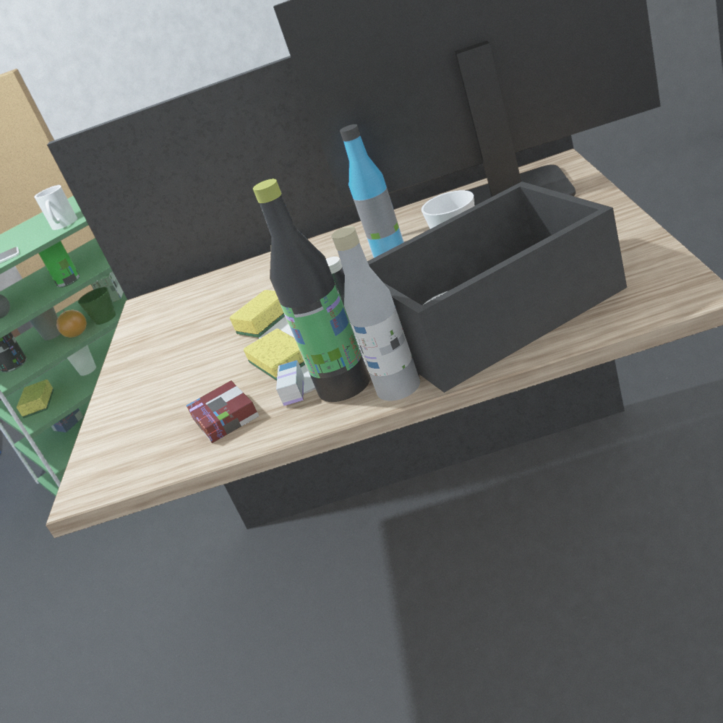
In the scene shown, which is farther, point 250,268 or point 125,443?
point 250,268

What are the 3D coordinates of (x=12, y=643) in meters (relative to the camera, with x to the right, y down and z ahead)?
(-0.829, 0.669, 1.998)

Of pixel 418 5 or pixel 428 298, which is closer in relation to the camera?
pixel 428 298

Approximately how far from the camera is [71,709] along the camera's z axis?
176.1cm

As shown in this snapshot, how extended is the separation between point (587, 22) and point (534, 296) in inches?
22.52

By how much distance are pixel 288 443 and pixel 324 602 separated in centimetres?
81.1

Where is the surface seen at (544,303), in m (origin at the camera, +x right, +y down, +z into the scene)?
(0.236, -0.075, 1.087)

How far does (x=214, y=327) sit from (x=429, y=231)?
17.90 inches

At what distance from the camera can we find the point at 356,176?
4.606 feet

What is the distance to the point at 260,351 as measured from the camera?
1.265 m

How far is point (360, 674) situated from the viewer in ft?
5.257

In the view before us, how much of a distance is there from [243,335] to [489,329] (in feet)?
1.586

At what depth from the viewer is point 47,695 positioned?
1.818 meters

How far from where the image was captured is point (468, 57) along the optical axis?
4.483 ft

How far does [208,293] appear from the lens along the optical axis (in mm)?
1600

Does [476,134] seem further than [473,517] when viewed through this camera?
No

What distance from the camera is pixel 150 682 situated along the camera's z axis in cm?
175.5
